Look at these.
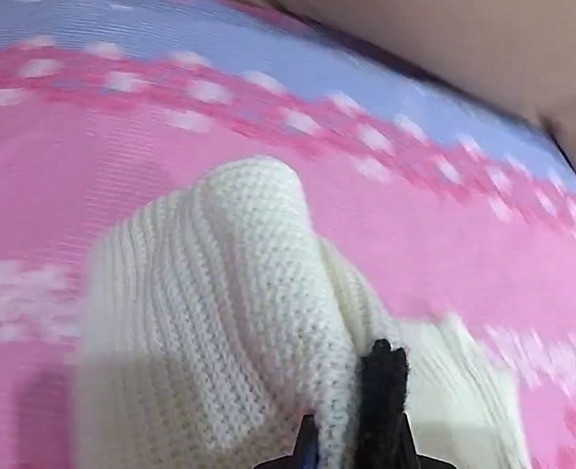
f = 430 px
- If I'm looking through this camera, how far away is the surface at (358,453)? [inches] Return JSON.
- {"answer_in": 3.9}
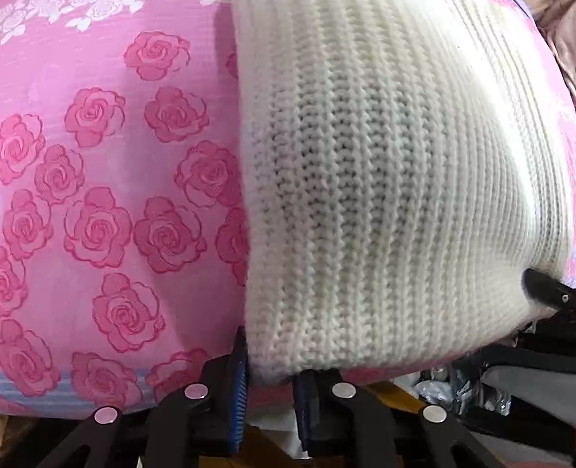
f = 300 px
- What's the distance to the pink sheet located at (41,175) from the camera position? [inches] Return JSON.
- {"answer_in": 4.2}
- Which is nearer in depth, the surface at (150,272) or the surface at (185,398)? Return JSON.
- {"answer": "surface at (185,398)"}
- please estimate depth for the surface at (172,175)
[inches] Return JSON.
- {"answer_in": 5.0}
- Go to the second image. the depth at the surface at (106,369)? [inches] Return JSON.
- {"answer_in": 4.3}
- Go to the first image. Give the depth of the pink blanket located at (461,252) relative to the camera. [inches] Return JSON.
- {"answer_in": 17.3}
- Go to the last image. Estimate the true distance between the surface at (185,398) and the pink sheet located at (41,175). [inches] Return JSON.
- {"answer_in": 4.9}
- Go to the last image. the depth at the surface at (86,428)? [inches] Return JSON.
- {"answer_in": 2.1}
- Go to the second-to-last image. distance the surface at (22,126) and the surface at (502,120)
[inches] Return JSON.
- {"answer_in": 28.5}
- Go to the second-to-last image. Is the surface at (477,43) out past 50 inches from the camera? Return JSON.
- {"answer": false}
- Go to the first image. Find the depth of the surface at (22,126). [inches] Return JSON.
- {"answer_in": 13.4}
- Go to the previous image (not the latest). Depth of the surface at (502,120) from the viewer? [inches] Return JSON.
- {"answer_in": 27.4}
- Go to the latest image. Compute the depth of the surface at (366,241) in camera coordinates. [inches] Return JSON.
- {"answer_in": 4.0}
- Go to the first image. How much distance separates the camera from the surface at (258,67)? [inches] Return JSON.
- {"answer_in": 20.3}
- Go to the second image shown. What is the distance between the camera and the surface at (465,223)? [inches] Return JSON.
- {"answer_in": 4.2}
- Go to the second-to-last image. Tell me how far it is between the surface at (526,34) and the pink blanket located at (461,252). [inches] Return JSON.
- {"answer_in": 14.9}
